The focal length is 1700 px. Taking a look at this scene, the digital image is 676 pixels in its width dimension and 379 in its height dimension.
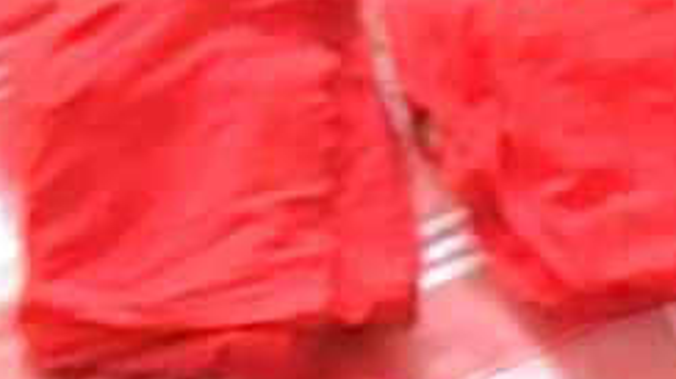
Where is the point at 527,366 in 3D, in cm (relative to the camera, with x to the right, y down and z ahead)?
(8.7, 8.1, 77.9)

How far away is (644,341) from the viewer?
2.554 ft

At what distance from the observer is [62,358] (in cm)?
79.8

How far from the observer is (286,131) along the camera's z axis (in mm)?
827

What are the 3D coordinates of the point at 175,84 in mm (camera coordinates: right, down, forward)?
(-78, -51, 831)

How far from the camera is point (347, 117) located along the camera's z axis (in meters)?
0.83

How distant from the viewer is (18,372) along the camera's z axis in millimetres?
814

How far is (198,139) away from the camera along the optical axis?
82.4 cm

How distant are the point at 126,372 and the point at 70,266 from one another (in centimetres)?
5.5

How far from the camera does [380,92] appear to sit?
837 millimetres

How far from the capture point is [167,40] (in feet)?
2.75

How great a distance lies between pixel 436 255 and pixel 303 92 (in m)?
0.10

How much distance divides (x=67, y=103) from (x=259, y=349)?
154 millimetres

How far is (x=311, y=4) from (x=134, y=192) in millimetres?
126

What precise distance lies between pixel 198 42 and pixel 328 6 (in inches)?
2.59

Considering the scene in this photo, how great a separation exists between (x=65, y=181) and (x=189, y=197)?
5.8 cm

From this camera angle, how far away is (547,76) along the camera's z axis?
81.2 centimetres

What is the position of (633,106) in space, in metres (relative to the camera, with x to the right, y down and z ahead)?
(0.140, -0.039, 0.803)
